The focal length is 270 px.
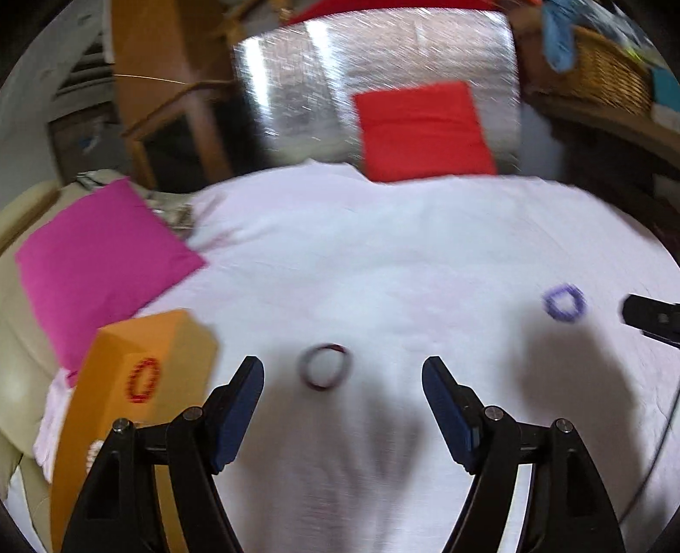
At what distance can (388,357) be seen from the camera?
224mm

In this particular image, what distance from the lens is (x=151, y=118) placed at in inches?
25.24

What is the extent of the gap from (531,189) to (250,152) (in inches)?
37.25

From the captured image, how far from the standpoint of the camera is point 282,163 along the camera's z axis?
3.174ft

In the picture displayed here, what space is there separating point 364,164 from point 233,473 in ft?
2.522

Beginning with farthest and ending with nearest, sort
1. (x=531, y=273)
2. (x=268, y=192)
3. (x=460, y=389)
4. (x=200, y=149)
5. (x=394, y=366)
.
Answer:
(x=200, y=149) → (x=268, y=192) → (x=531, y=273) → (x=394, y=366) → (x=460, y=389)

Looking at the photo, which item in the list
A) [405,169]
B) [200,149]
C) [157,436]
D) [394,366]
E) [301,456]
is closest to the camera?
[157,436]

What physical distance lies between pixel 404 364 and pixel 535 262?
0.219 meters

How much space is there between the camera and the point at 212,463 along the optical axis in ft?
0.185

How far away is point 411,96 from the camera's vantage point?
0.692 metres

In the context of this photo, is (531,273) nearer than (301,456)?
No

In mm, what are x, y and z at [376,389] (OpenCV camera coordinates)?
(30, 91, 201)

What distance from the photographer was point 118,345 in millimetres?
270

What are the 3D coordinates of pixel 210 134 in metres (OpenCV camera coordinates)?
(-0.421, -0.469, 0.708)

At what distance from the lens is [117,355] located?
0.876 ft

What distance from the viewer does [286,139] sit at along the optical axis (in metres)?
0.901

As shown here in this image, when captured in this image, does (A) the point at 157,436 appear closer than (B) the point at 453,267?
Yes

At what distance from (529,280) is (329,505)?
0.293m

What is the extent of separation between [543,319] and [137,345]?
0.476 meters

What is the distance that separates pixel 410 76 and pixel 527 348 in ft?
2.950

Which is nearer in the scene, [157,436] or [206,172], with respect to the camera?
[157,436]

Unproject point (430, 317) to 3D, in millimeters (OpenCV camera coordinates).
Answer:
(87, 39, 245)

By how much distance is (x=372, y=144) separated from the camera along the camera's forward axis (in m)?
0.721
